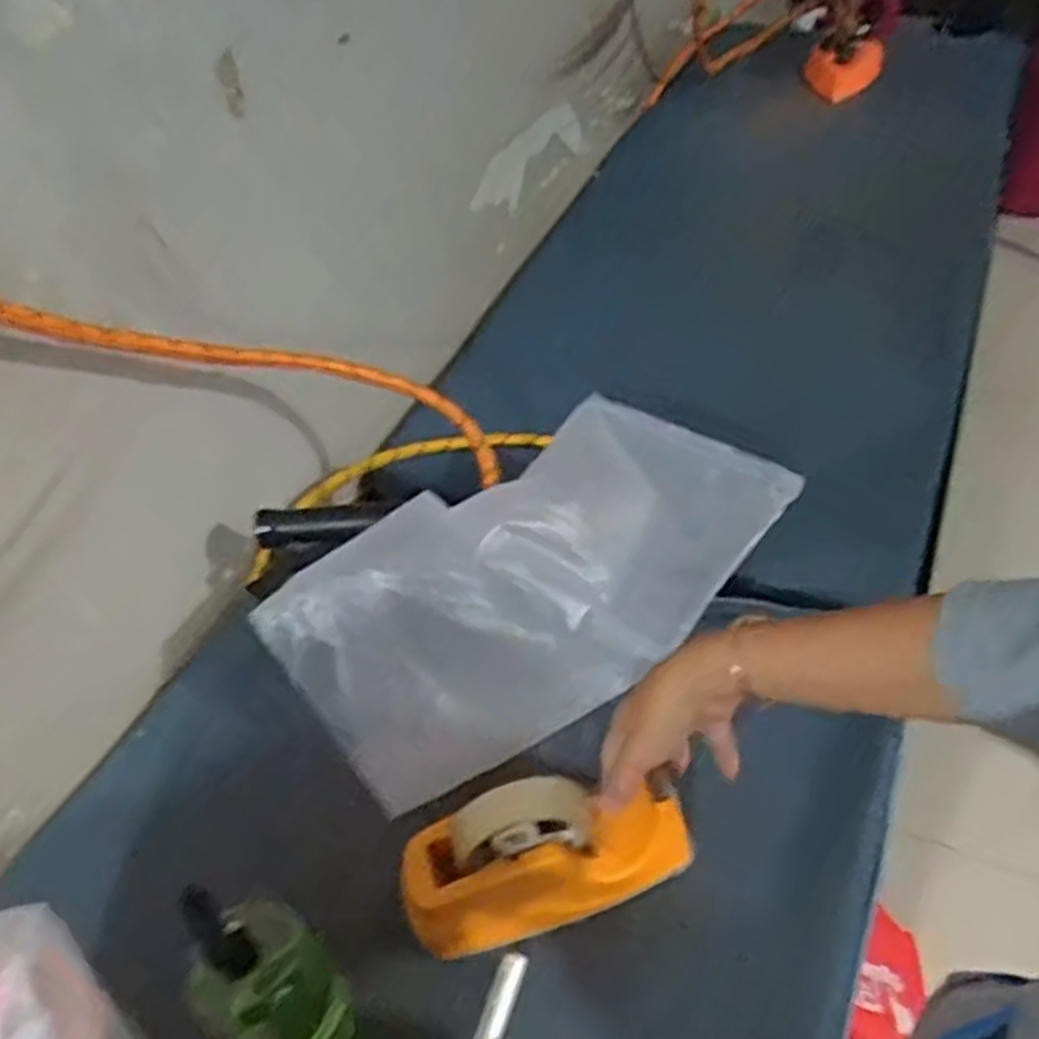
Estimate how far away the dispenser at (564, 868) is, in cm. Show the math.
Edges: (402, 901), (681, 804)
Actual span ~ 20.1 cm
Span in pixels = sqrt((681 - 402)**2 + (901 - 804)**2) = 295 px
Focal length ~ 900 px
Depth = focal length * actual span / span in pixels = 900 * 20.1 / 295 = 61.3 cm
